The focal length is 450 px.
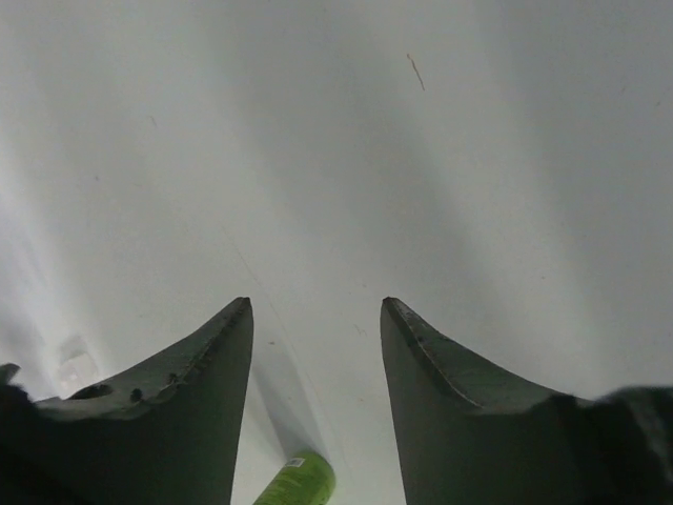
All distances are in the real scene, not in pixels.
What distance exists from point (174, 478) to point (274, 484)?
0.35m

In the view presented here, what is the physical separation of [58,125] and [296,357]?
342 millimetres

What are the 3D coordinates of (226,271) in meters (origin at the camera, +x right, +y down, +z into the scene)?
(-0.100, 0.018, 0.405)

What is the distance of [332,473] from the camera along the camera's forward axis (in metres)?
0.41

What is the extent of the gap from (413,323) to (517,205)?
7.94 inches

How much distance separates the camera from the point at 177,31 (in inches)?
14.32

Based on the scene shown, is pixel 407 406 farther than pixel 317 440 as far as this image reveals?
No

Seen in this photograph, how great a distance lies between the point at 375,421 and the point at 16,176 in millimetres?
485

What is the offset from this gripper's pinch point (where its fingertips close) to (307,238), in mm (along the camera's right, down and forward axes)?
(-17, -29, 210)

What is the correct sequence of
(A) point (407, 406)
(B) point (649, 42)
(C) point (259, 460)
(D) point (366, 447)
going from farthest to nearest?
(C) point (259, 460), (D) point (366, 447), (B) point (649, 42), (A) point (407, 406)

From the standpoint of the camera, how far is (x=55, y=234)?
0.50 metres

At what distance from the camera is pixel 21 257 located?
0.54 metres

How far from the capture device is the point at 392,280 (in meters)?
0.34

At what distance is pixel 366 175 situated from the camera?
1.068 ft

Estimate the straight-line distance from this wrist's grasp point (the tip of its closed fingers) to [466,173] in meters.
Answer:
0.18

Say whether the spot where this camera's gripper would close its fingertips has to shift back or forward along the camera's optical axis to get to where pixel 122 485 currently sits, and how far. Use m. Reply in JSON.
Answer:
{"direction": "back", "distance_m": 0.093}

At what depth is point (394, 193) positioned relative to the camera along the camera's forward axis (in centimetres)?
31.9

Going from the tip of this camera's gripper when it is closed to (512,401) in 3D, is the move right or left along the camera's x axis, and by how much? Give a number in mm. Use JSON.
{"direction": "right", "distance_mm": 33}

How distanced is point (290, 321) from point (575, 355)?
8.43 inches

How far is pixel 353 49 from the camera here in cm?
30.7

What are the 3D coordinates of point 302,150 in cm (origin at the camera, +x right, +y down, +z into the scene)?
(-2.6, -7.7, 34.2)

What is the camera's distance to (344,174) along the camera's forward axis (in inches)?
13.07

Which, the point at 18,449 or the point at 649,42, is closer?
the point at 18,449

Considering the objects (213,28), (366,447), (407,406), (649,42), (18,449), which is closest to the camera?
(18,449)

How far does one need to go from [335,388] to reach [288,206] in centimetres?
15.9

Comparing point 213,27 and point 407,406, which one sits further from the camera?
point 213,27

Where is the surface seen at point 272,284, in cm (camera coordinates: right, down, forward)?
(-5.5, 2.7, 38.5)
